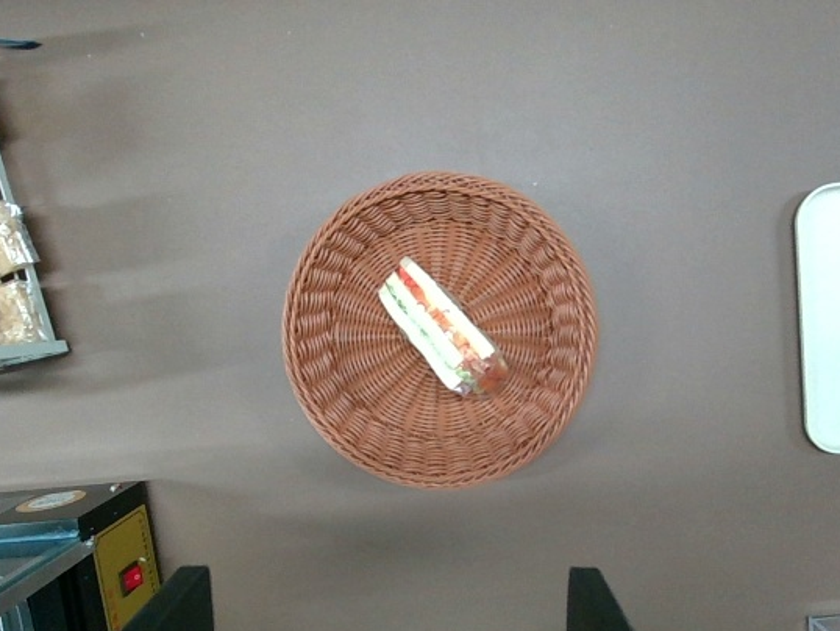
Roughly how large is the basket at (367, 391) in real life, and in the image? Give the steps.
Real size ≈ 29.0 cm
Edges: (439, 172), (439, 486)
Size in pixels = 486 − 172 = 314 px
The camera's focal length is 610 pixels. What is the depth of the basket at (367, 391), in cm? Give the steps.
Distance from the camera = focal length × real size / size in pixels = 610 × 29.0 / 314 = 56.3 cm
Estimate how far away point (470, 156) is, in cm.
59.0
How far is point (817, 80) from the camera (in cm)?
56.6
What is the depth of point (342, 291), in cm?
60.2
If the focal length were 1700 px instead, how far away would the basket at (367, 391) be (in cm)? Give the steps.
Distance from the camera = focal length × real size / size in pixels = 1700 × 29.0 / 314 = 157.0 cm
